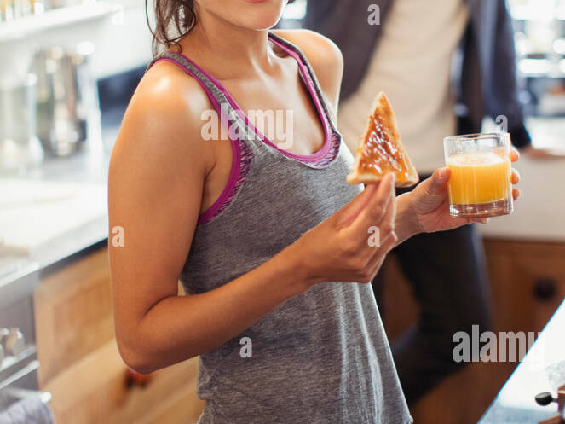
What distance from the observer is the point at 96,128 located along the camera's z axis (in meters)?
2.97

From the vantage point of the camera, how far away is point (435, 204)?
4.12 feet

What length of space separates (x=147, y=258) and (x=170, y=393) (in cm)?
149

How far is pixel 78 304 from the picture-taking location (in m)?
2.21

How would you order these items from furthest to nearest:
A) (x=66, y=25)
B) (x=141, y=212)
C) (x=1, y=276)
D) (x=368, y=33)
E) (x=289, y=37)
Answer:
(x=66, y=25) → (x=368, y=33) → (x=1, y=276) → (x=289, y=37) → (x=141, y=212)

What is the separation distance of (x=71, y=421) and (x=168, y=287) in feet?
3.76

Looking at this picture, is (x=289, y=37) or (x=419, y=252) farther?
(x=419, y=252)

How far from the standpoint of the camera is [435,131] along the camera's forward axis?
2.52m

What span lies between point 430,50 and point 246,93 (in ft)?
4.46

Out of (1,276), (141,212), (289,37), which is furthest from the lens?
(1,276)

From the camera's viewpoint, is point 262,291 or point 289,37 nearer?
point 262,291

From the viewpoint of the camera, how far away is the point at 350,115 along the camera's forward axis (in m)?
2.45

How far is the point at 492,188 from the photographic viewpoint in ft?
4.26

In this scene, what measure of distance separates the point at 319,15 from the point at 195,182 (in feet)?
4.65

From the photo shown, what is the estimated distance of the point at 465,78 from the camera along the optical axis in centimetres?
257

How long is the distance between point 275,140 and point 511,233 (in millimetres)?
1799

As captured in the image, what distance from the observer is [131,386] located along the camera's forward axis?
7.81 ft

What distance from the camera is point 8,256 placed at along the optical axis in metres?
2.04

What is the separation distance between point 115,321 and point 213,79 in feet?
0.89

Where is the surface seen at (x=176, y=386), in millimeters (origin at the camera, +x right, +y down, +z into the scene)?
(-244, 401, 2565)

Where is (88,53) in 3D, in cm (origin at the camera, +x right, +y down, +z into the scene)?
(-53, -43, 298)

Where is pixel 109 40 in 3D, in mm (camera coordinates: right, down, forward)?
(-518, -513, 3283)

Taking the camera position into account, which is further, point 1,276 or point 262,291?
point 1,276
